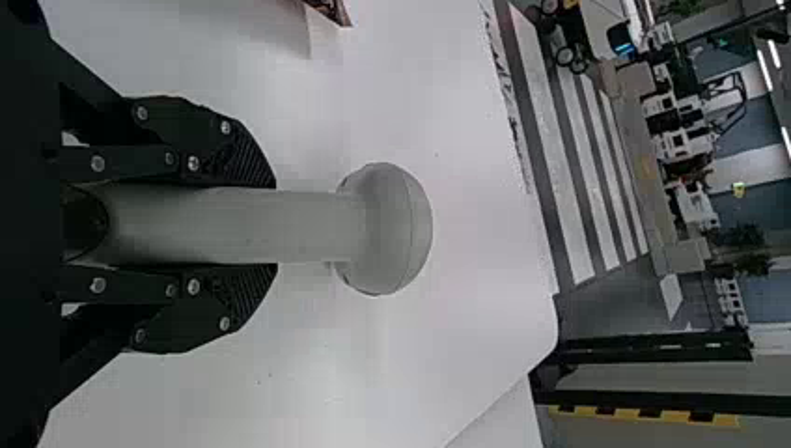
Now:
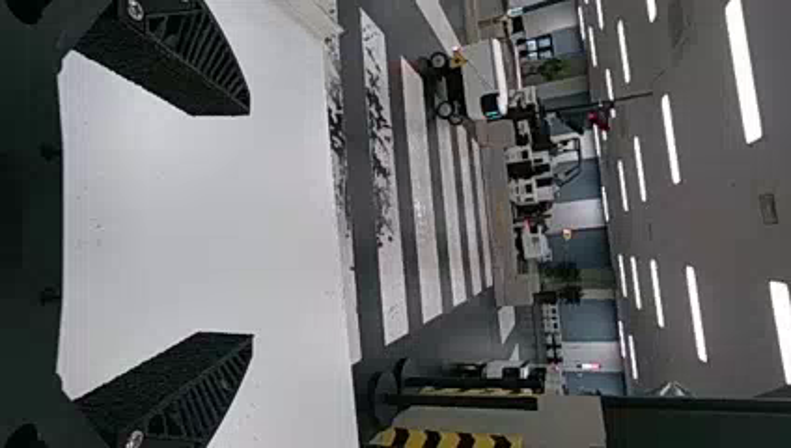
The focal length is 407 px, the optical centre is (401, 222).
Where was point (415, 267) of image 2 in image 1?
[557, 229]
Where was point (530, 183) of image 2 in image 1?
[680, 135]
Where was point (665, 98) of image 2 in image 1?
out of view
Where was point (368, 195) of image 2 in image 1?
hidden
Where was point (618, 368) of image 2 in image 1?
out of view
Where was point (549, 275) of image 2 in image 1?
[719, 245]
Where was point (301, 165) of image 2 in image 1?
out of view
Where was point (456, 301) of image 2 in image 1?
[608, 266]
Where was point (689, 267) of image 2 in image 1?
out of view
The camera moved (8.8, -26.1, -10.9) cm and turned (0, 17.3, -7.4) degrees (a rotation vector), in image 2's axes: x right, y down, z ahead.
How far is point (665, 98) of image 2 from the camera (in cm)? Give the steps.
Match in image 1: out of view, so can't triangulate
Estimated depth ≈ 565.6 cm
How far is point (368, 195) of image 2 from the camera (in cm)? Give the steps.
Match in image 1: hidden, so can't triangulate
Estimated depth ≈ 254.8 cm
